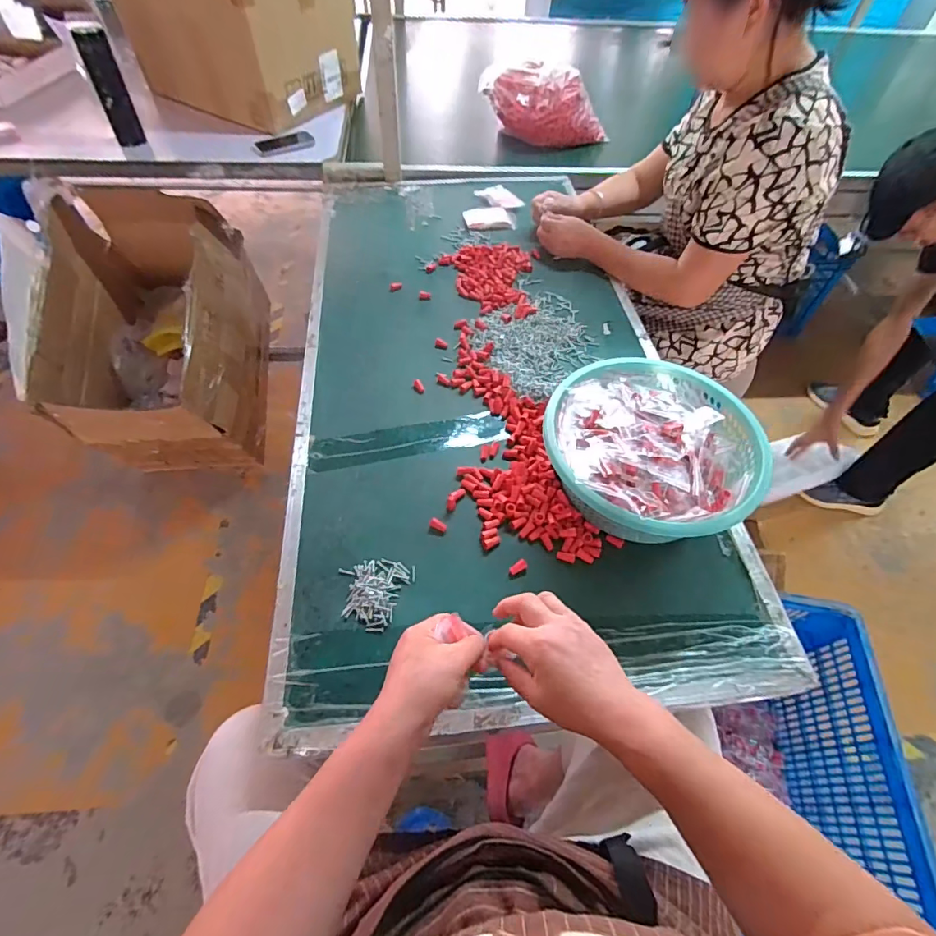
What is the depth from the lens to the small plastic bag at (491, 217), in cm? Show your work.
Edges: (463, 220), (513, 216)
Physical size across the view: about 11.1 cm
Size in the image = sqrt((513 - 463)^2 + (220 - 216)^2) = 50 px
Focal length: about 480 px
Distance = focal length * physical size / size in the image = 480 * 11.1 / 50 = 106.6 cm
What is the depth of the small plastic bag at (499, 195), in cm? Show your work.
Edges: (475, 191), (523, 205)
Physical size across the view: about 11.8 cm
Size in the image = sqrt((523 - 475)^2 + (205 - 191)^2) = 50 px
Distance = focal length * physical size / size in the image = 480 * 11.8 / 50 = 113.3 cm
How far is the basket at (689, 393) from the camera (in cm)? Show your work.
Edges: (546, 450), (771, 450)
Physical size across the view: about 29.9 cm
Size in the image = 771 - 546 = 225 px
Distance = focal length * physical size / size in the image = 480 * 29.9 / 225 = 63.8 cm
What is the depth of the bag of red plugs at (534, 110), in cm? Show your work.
Edges: (481, 75), (606, 140)
Physical size across the view: about 37.0 cm
Size in the image = sqrt((606 - 481)^2 + (140 - 75)^2) = 141 px
Distance = focal length * physical size / size in the image = 480 * 37.0 / 141 = 126.0 cm
